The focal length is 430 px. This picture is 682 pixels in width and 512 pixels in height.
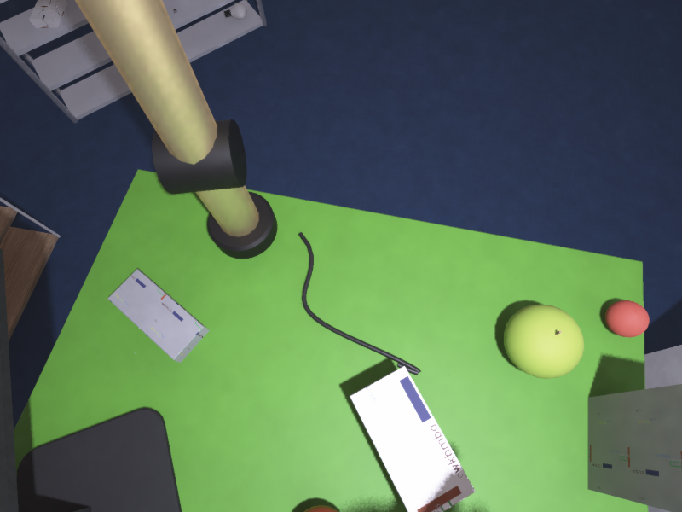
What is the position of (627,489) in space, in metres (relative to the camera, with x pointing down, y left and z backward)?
(0.212, -0.261, -0.389)

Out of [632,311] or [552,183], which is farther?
[552,183]

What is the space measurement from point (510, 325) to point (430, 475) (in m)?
0.182

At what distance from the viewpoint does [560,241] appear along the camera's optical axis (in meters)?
1.266

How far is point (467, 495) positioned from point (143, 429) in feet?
1.176

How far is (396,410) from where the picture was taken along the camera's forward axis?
1.410 feet

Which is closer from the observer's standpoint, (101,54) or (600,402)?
(600,402)

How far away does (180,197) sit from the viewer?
61.9 cm

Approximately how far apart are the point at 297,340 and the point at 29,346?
1106mm

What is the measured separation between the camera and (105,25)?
280 millimetres

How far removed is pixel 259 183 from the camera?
1.396m

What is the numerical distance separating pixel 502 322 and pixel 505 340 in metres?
0.050

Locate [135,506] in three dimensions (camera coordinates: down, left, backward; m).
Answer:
(0.271, 0.222, -0.464)

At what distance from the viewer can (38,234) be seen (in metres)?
1.354

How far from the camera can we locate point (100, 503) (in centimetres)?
46.7

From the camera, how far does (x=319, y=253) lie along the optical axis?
1.885ft

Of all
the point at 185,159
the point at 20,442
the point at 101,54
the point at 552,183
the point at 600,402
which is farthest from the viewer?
the point at 101,54
